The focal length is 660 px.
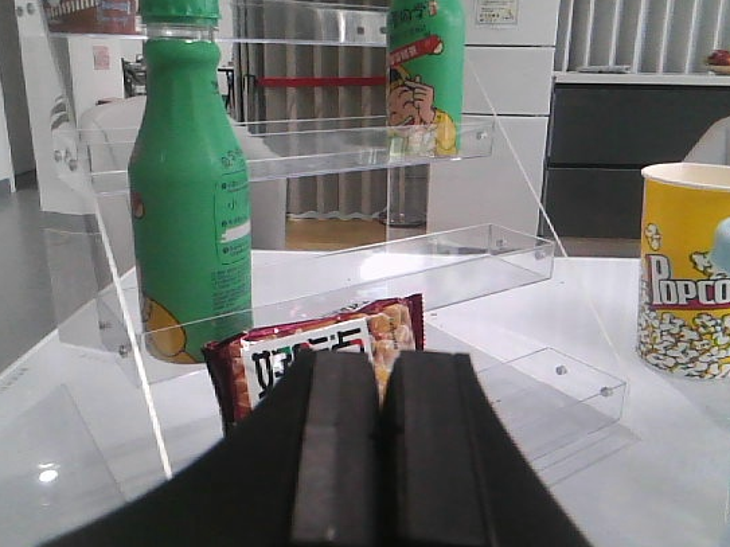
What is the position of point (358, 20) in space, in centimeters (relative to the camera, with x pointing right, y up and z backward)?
(-0.6, 21.6, -55.8)

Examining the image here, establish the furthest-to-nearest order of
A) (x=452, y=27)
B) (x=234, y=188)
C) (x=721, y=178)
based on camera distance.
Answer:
1. (x=721, y=178)
2. (x=452, y=27)
3. (x=234, y=188)

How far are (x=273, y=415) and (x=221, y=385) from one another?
10.82 inches

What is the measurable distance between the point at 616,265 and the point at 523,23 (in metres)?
2.799

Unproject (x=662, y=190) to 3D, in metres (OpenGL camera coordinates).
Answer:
(0.252, 0.071, -0.553)

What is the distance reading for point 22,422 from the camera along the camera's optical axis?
521 mm

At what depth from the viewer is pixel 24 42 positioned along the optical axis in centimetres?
45.2

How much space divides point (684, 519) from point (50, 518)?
391 mm

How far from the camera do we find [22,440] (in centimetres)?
49.9

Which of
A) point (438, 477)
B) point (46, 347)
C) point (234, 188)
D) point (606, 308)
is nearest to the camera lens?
point (438, 477)

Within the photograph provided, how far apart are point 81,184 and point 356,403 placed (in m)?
0.364

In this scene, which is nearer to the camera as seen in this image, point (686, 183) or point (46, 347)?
point (686, 183)

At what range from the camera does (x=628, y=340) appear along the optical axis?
2.188ft

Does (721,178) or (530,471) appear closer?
(530,471)

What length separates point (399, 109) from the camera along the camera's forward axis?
539 mm

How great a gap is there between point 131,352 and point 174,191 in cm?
8.9

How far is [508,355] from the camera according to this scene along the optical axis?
0.636 m

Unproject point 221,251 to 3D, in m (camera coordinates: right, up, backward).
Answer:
(-0.081, 0.012, -0.374)

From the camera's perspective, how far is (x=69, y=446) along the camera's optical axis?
1.609 ft

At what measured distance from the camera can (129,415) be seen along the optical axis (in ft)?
1.743

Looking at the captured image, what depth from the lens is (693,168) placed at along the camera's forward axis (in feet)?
2.008

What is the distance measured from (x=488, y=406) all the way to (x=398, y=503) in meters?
0.028

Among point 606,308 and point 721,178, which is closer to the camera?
point 721,178
